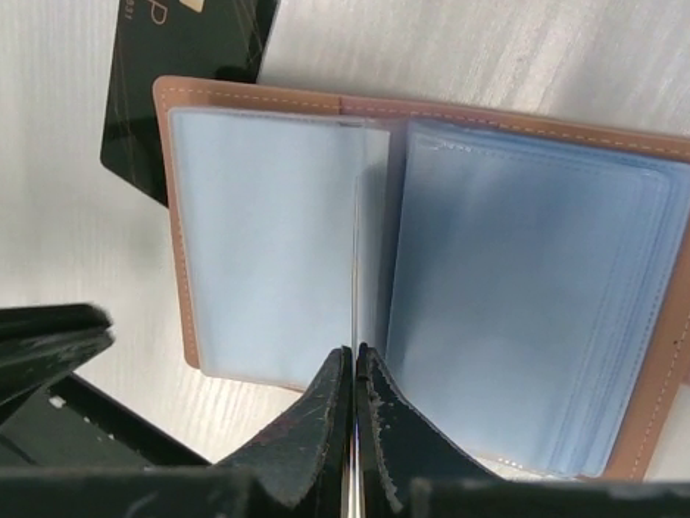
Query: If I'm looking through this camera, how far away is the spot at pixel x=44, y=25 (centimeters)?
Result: 20.3
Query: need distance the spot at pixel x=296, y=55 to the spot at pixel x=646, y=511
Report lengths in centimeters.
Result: 15.4
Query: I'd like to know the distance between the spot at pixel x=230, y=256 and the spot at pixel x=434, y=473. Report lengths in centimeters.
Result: 11.7
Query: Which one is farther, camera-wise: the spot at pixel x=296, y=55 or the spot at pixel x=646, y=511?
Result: spot at pixel x=296, y=55
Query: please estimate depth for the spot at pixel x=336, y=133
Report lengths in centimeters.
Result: 15.1
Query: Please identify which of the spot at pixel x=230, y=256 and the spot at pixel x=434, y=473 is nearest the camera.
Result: spot at pixel x=434, y=473
